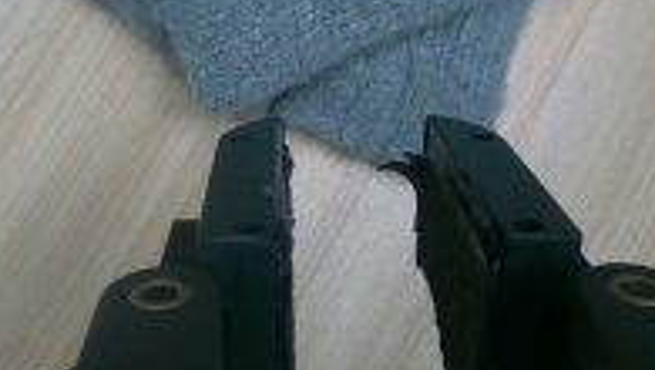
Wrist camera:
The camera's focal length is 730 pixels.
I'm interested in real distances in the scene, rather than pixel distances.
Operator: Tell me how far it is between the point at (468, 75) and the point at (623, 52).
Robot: 0.042 m.
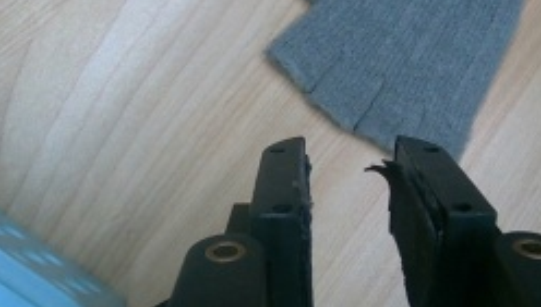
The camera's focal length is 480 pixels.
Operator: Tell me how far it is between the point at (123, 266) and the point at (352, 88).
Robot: 0.118 m.
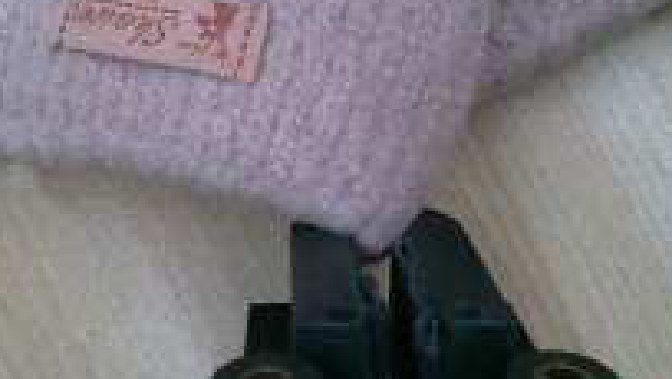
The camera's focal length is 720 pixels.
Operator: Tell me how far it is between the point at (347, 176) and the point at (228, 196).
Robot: 0.023 m.
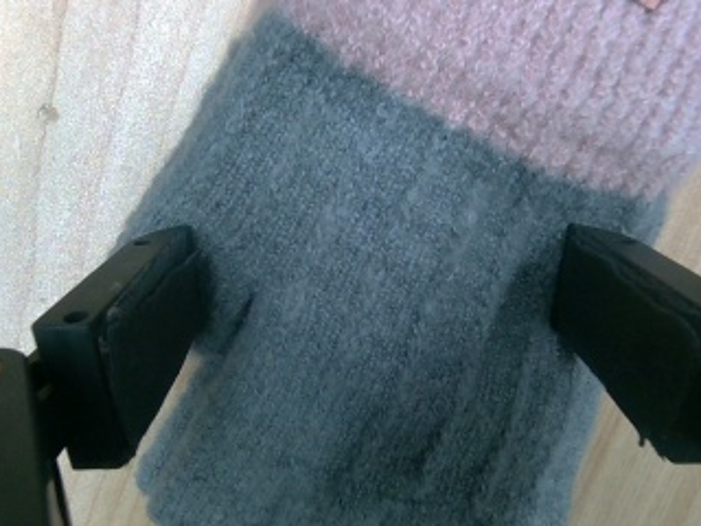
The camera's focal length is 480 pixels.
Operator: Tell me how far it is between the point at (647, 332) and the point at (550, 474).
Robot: 0.048 m.
